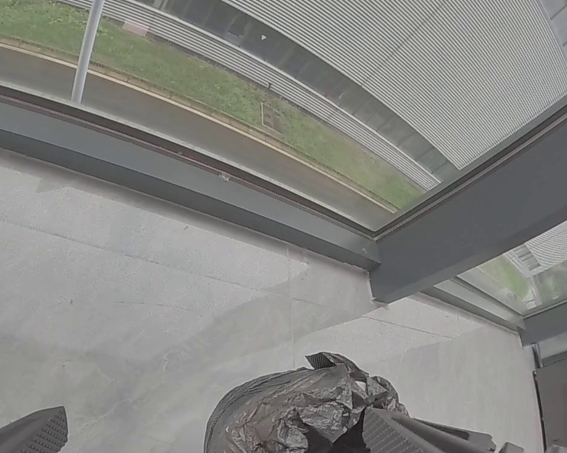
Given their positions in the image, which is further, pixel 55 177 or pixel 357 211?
pixel 357 211

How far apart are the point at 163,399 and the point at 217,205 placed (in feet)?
1.09

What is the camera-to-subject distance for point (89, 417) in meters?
0.29

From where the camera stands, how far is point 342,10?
0.39 m

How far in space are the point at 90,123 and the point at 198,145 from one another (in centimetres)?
18.9

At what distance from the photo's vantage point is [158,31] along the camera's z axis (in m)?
0.37

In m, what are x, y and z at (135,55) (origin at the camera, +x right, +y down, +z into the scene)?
(-0.199, -0.252, 0.392)

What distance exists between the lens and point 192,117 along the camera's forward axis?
495mm

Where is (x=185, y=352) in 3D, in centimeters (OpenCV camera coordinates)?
(-13.6, 18.2, 41.4)

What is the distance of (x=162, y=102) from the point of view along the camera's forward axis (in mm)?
463

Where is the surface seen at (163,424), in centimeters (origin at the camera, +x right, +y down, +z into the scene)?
(-14.8, 25.9, 34.2)

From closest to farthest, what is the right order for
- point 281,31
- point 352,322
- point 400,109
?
point 281,31 → point 400,109 → point 352,322

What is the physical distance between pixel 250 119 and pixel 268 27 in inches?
6.09

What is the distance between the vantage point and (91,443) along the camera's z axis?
27.3cm

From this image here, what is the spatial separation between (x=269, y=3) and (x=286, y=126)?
207mm

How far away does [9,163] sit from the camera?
0.37 m

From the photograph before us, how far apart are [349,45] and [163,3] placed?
25.8cm

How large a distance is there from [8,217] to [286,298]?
488mm

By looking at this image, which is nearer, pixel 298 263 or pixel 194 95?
pixel 194 95

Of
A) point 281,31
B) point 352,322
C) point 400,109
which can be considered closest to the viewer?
point 281,31

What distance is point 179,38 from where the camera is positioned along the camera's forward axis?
1.269ft

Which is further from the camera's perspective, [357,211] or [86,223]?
[357,211]

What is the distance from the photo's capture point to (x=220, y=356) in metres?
0.45
